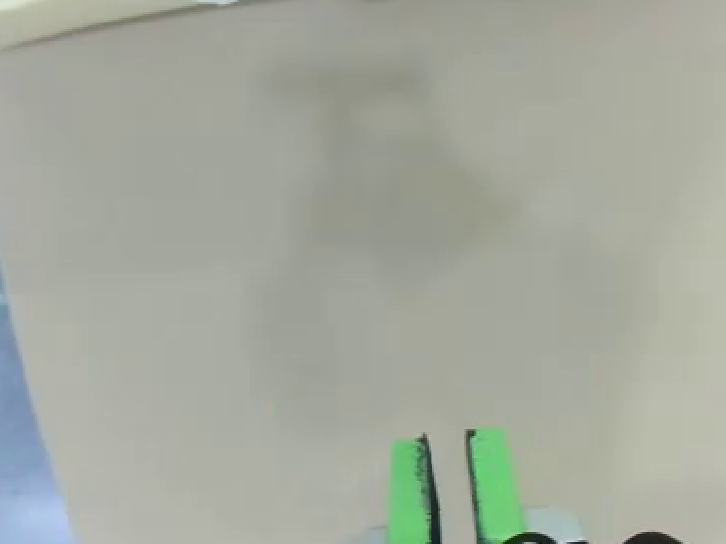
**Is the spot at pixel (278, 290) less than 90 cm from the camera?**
Yes.

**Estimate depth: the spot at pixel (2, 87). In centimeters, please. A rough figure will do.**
~38 cm.

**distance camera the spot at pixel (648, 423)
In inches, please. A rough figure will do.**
~16 in.

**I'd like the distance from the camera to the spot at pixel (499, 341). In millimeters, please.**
~402 mm.

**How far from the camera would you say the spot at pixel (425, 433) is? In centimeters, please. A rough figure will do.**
~42 cm.

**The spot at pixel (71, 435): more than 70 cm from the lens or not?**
No.

